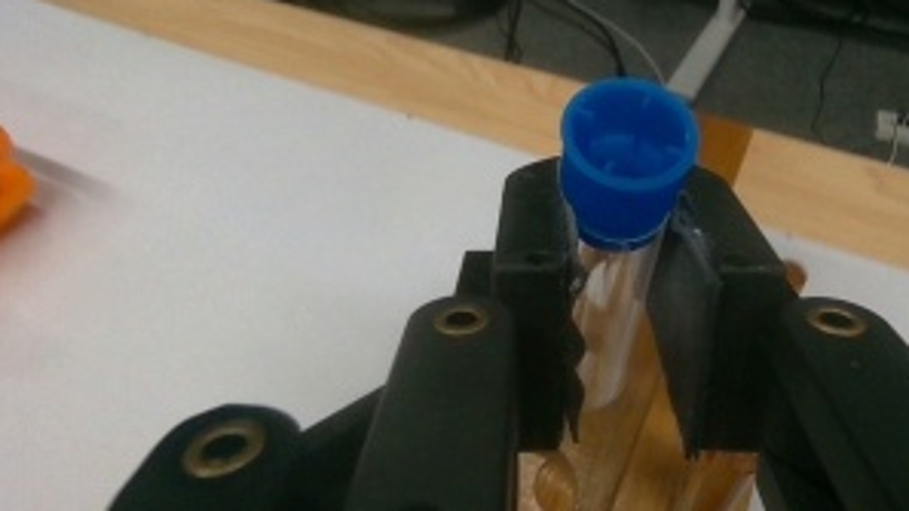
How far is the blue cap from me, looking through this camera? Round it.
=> 7 centimetres
